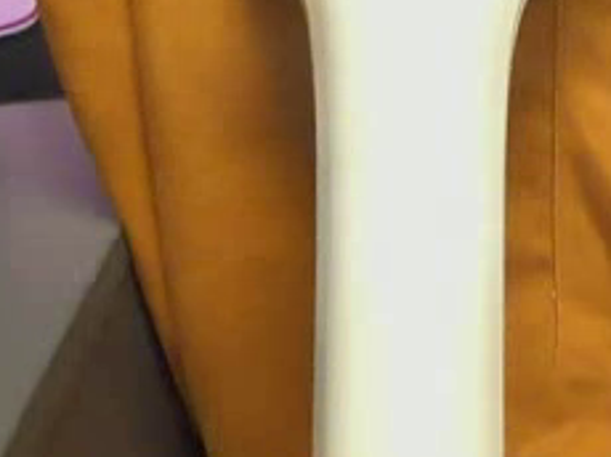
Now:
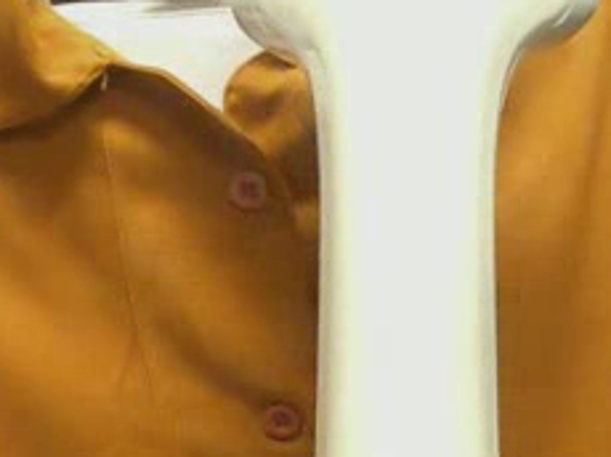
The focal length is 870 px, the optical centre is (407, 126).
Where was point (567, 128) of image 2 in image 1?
out of view
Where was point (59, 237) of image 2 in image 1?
out of view
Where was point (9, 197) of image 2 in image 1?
out of view
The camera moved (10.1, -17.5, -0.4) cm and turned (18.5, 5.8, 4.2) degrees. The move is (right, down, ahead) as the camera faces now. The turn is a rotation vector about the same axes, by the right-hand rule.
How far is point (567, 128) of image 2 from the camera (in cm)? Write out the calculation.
Same point in image 1: out of view, so can't triangulate
Estimated depth ≈ 34.0 cm
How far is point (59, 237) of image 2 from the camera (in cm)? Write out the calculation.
Same point in image 1: out of view, so can't triangulate
Estimated depth ≈ 30.1 cm
